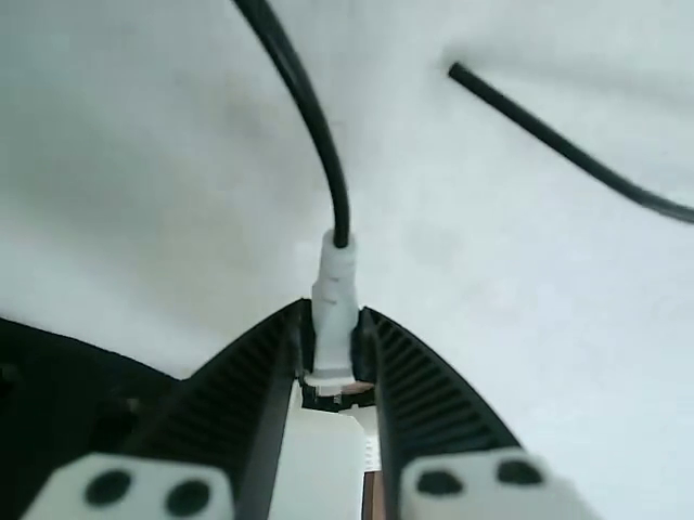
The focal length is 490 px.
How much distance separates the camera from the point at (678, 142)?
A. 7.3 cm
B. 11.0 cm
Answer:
B
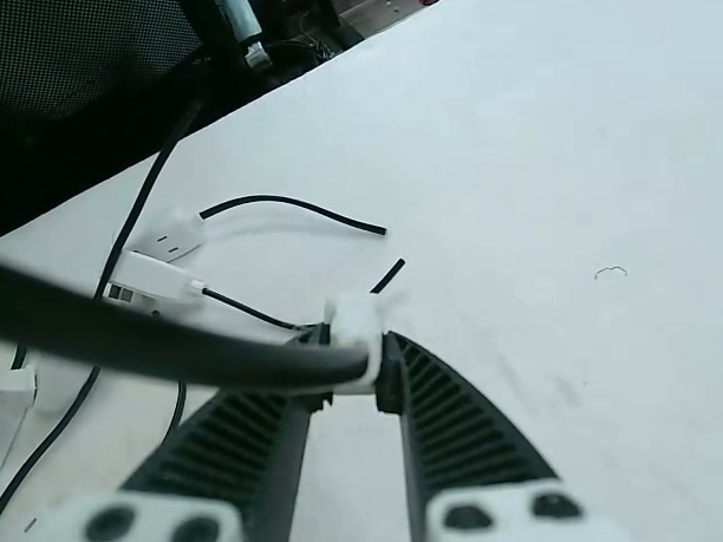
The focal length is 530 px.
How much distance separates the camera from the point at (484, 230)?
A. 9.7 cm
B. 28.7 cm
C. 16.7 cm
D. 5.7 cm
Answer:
B
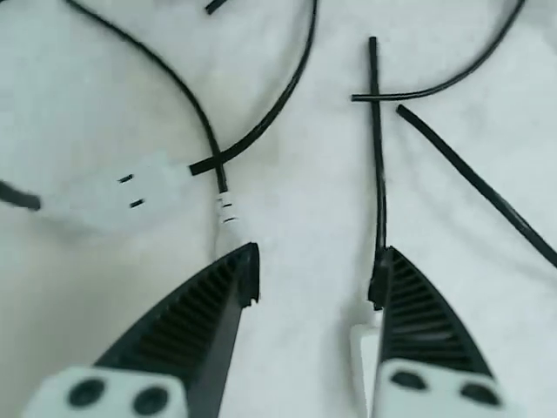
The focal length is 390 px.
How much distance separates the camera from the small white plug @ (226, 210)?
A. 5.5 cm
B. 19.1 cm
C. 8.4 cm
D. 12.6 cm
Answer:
B
